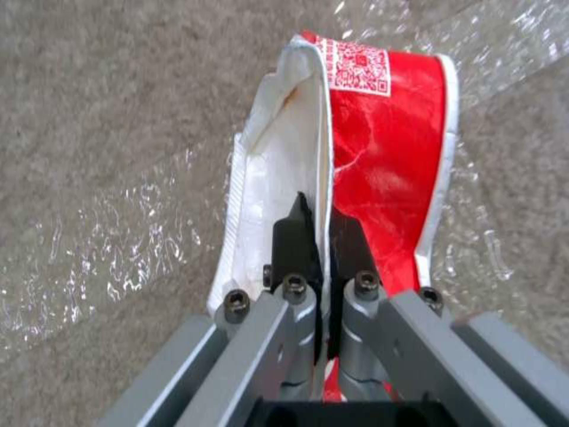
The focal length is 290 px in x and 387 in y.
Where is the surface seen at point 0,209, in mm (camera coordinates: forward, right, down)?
(127, -126, -2)

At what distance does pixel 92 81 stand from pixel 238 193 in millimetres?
79

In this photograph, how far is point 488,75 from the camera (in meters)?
0.150

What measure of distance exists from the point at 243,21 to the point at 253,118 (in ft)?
0.126

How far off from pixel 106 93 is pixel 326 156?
0.107 meters

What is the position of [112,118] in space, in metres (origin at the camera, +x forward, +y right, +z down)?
(0.136, -0.082, -0.034)

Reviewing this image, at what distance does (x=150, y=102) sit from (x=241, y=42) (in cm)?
4.9

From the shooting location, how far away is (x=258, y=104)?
5.41 inches

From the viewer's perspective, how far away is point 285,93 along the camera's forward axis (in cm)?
13.2

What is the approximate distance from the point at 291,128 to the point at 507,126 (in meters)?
0.111

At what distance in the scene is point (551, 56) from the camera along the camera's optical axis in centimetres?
15.2

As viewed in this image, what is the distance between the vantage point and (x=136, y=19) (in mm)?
142

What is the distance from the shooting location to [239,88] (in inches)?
5.56

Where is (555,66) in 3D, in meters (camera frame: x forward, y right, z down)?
(0.151, 0.141, -0.058)

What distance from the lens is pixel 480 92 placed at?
149 millimetres

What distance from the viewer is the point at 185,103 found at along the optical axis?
13.9 cm

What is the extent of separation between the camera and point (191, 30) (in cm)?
14.3

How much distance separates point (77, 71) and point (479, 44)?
20.3 cm
